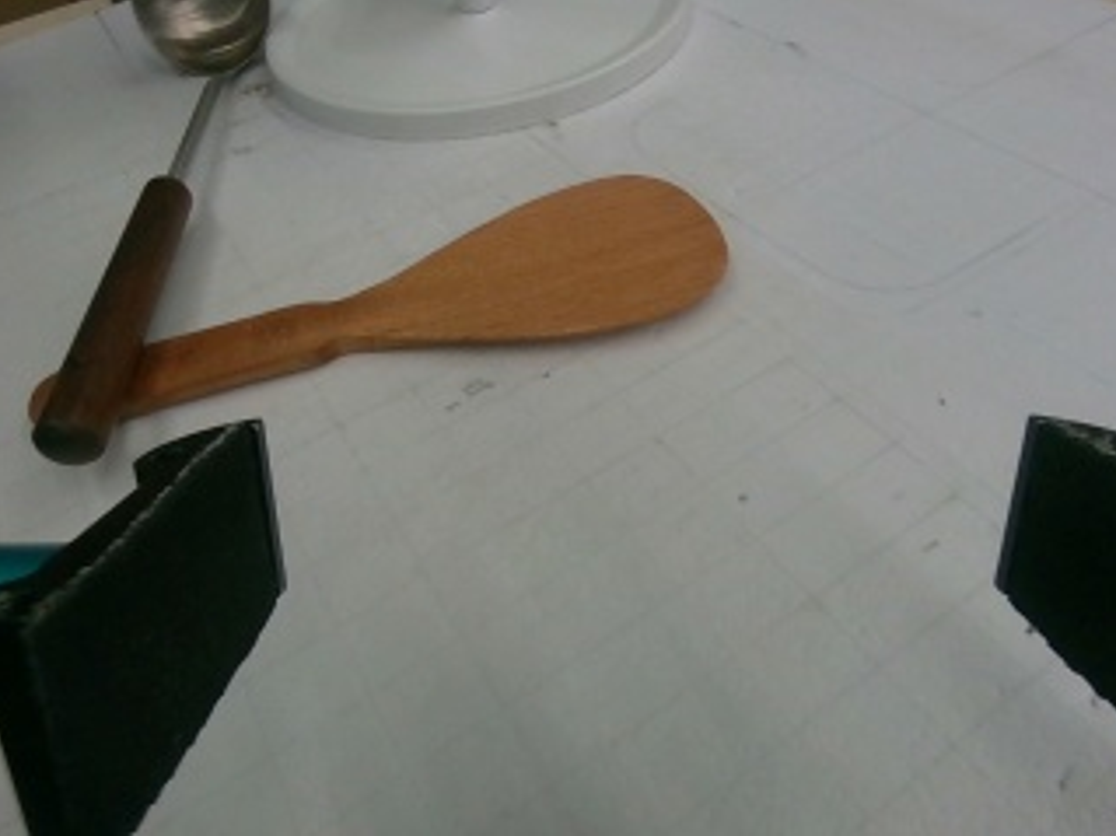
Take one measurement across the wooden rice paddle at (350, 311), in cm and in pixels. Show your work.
True span ≈ 18.7 cm
Opposite edges: (143, 358), (720, 229)
Apparent span = sqrt((720 - 143)^2 + (358 - 229)^2) = 591 px
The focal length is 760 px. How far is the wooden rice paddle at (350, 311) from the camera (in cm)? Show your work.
Distance from the camera = focal length * true span / apparent span = 760 * 18.7 / 591 = 24.0 cm
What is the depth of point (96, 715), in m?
0.06
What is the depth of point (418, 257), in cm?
26.9
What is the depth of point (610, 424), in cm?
21.1
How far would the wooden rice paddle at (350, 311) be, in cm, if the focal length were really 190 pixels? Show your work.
Distance from the camera = focal length * true span / apparent span = 190 * 18.7 / 591 = 6.0 cm
